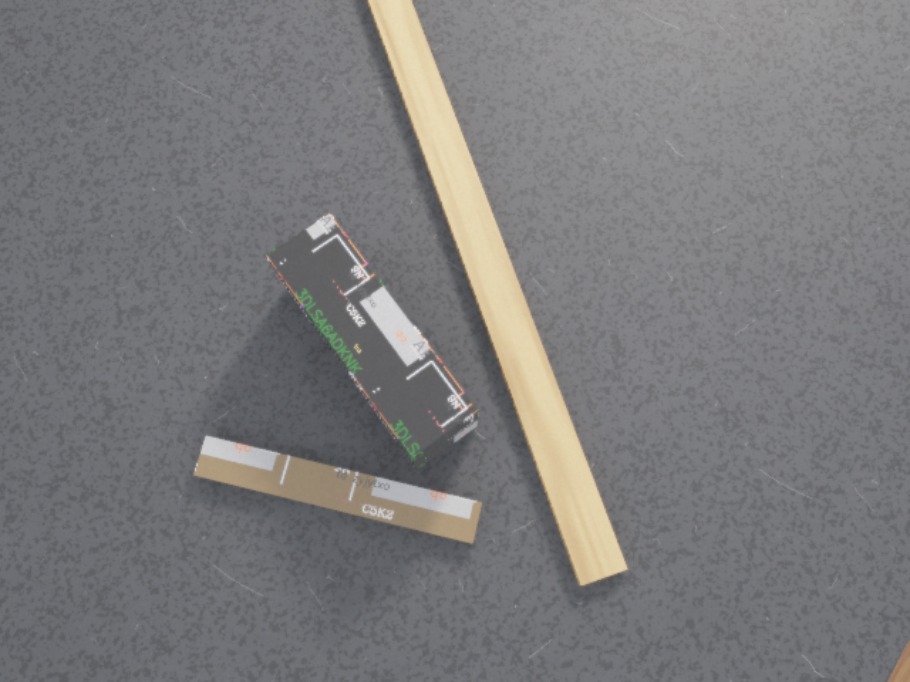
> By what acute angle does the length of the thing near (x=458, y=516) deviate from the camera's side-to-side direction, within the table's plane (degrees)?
13 degrees
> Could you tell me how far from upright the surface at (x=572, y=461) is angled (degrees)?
90 degrees
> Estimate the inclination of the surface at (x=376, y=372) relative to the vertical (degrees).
90 degrees
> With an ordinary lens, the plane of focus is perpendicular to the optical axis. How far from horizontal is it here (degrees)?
15 degrees
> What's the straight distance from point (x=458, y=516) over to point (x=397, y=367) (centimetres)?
7cm
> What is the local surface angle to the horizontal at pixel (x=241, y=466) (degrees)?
0 degrees
